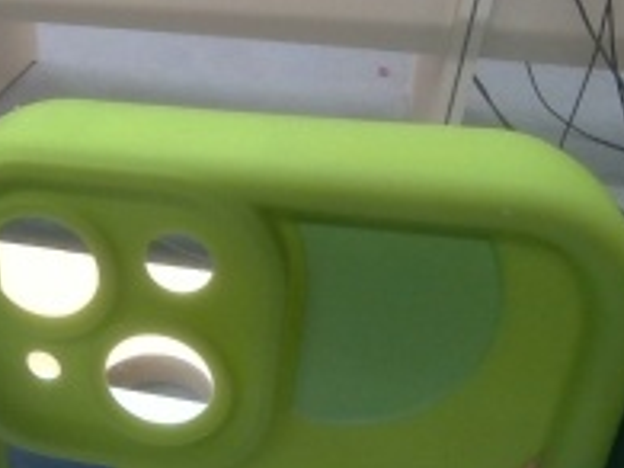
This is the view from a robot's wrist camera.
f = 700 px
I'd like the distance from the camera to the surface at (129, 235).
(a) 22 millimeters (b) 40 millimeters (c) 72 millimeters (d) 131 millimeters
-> c
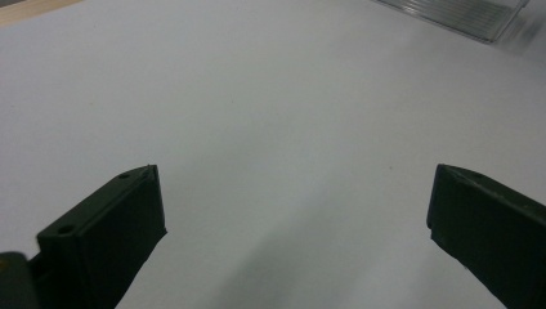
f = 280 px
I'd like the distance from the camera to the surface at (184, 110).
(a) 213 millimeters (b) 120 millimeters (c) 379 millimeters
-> a
